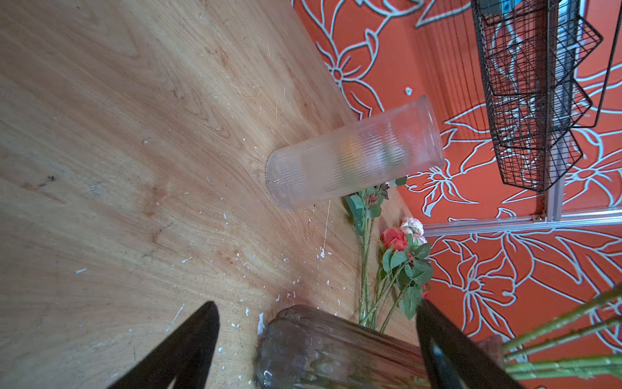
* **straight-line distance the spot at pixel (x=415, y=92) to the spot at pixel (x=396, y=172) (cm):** 39.0
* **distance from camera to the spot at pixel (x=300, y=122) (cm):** 37.7
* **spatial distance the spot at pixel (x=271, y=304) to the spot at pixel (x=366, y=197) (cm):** 27.6
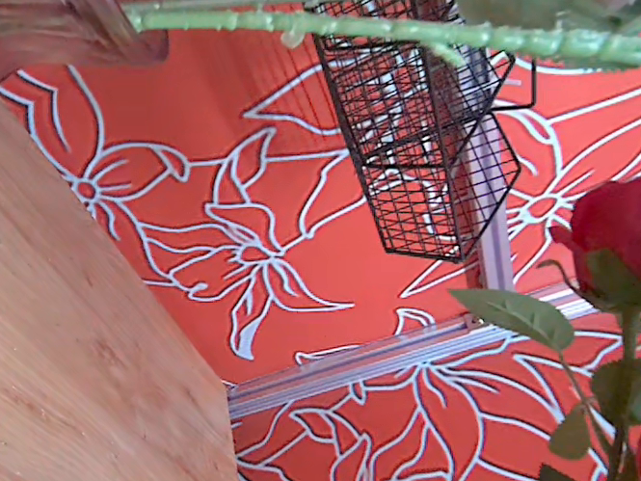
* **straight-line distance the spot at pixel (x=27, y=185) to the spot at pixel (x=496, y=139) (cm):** 47.0
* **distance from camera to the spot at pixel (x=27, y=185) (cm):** 53.5
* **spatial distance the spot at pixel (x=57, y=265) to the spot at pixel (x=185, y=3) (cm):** 41.6
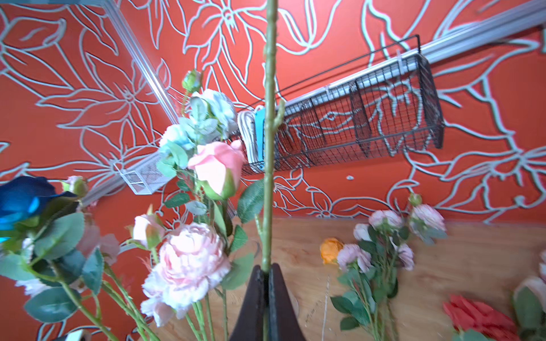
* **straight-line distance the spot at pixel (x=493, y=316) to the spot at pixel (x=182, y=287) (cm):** 44.8
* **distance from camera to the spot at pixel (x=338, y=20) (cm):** 40.2
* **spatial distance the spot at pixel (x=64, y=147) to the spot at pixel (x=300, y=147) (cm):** 71.3
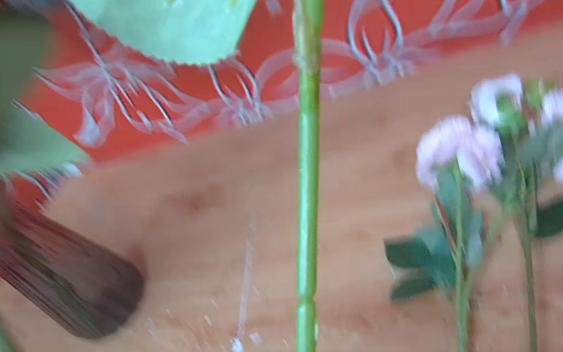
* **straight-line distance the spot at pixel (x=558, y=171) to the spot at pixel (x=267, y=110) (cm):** 44.1
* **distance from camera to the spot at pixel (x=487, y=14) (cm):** 50.1
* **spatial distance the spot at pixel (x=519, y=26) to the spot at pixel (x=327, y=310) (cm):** 41.7
